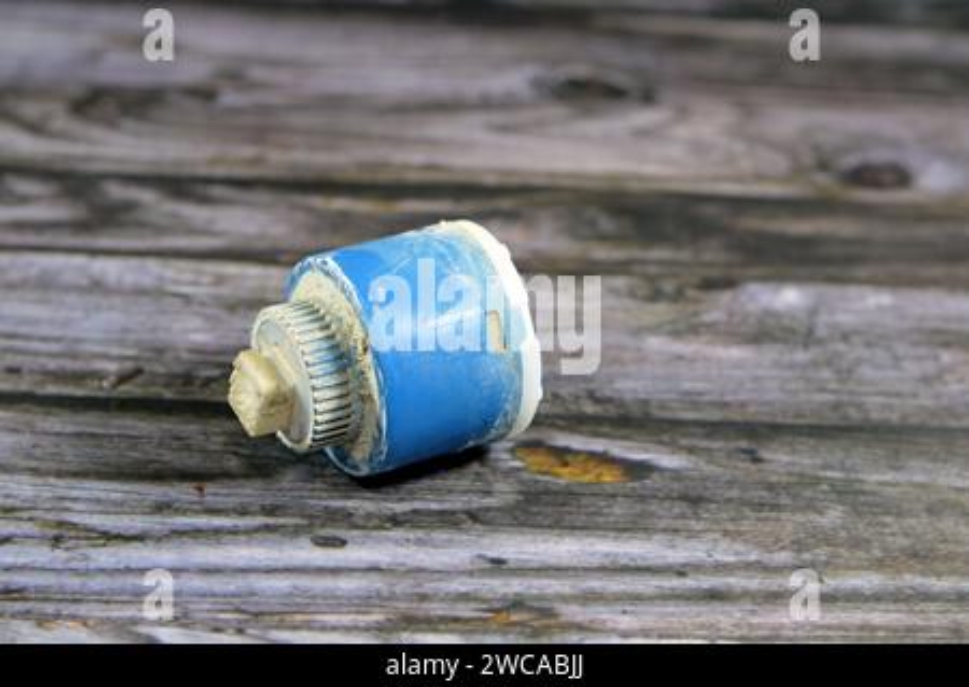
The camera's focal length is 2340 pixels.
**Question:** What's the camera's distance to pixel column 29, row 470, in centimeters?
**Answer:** Looks like 39.5 cm.

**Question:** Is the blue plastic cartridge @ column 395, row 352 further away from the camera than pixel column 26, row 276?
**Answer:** Nope

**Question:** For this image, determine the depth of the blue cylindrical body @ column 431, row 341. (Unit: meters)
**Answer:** Around 0.376 m.

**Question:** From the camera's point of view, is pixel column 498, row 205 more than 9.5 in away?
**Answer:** Yep

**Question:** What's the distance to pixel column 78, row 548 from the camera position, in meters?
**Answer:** Maybe 0.376 m.

